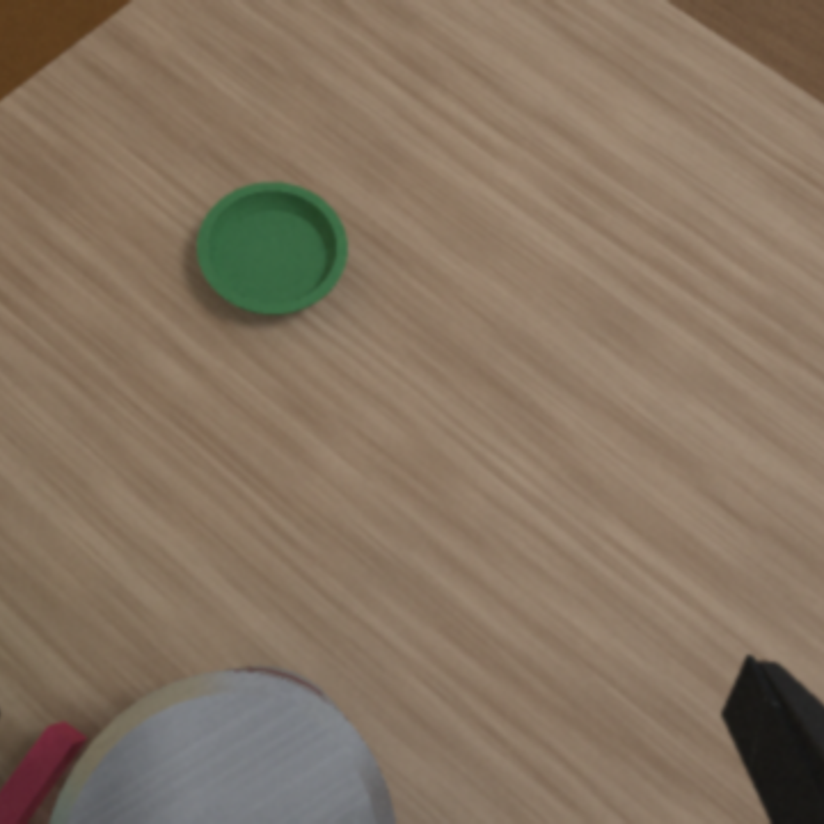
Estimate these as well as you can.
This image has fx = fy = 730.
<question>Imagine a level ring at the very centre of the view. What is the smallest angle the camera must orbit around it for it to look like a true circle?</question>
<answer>20°</answer>
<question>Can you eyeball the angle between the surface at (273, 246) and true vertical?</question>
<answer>90°</answer>
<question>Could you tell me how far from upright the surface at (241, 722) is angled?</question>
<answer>90°</answer>
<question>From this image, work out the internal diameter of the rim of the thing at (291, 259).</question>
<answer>2.1 inches</answer>
